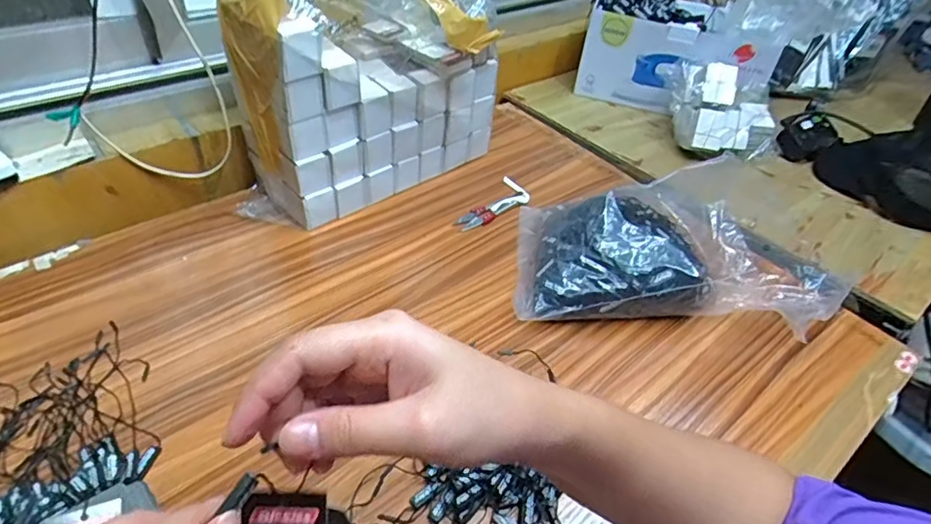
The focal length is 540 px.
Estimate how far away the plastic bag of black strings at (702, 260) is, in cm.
55.3
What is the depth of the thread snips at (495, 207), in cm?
65.1
